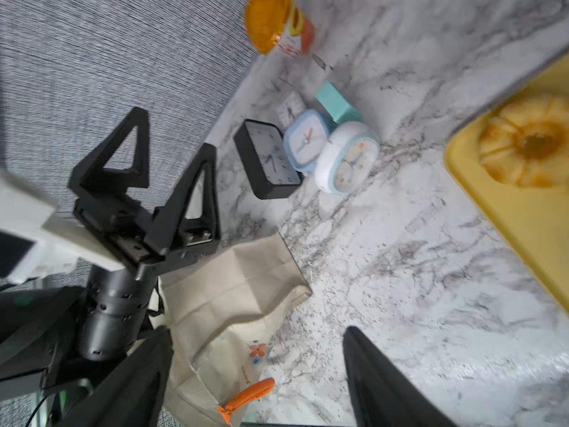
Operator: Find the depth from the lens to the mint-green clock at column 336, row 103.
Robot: ~0.372 m
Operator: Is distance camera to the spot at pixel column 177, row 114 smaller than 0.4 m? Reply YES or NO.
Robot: NO
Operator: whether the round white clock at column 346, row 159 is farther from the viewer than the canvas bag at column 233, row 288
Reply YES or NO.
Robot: NO
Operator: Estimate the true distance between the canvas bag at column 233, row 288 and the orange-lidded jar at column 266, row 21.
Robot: ~0.424 m
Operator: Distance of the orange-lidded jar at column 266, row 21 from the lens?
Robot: ~0.385 m
